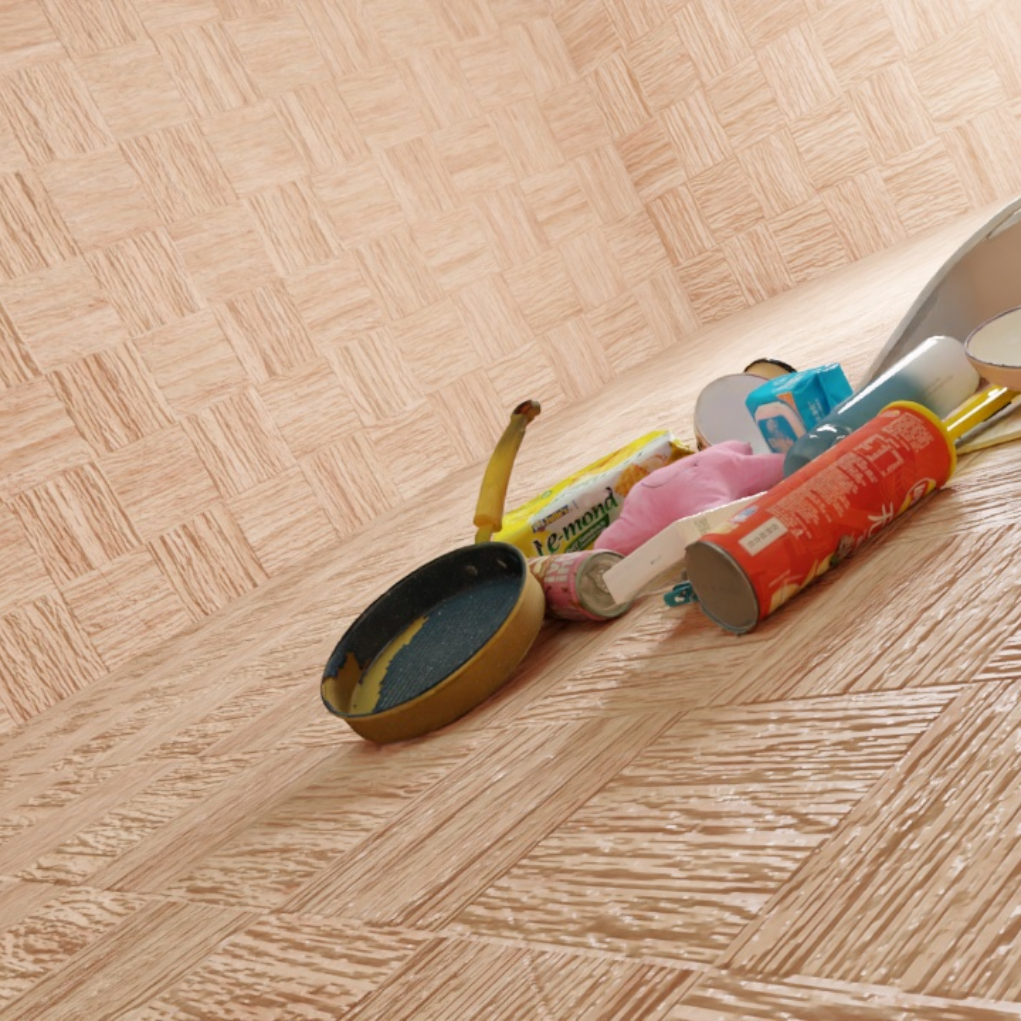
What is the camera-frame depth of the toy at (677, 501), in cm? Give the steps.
Edge pixels: (593, 545), (784, 456)
True span across the line of sight ~ 18.9 cm
Span in the image = sqrt((784 - 593)**2 + (545 - 456)**2) = 211 px
Focal length ~ 1300 px
Depth = focal length * true span / span in the image = 1300 * 18.9 / 211 = 116.4 cm
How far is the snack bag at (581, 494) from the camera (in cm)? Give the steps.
Edge pixels: (518, 548), (690, 446)
True span across the line of sight ~ 21.3 cm
Span in the image = sqrt((690 - 518)**2 + (548 - 446)**2) = 200 px
Depth = focal length * true span / span in the image = 1300 * 21.3 / 200 = 138.4 cm
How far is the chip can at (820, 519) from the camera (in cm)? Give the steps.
Edge pixels: (697, 603), (946, 432)
True span across the line of sight ~ 20.8 cm
Span in the image = sqrt((946 - 697)**2 + (603 - 432)**2) = 302 px
Depth = focal length * true span / span in the image = 1300 * 20.8 / 302 = 89.5 cm
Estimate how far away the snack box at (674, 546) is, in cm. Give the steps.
Edge pixels: (612, 598), (760, 494)
True span across the line of sight ~ 13.2 cm
Span in the image = sqrt((760 - 612)**2 + (598 - 494)**2) = 181 px
Depth = focal length * true span / span in the image = 1300 * 13.2 / 181 = 94.8 cm
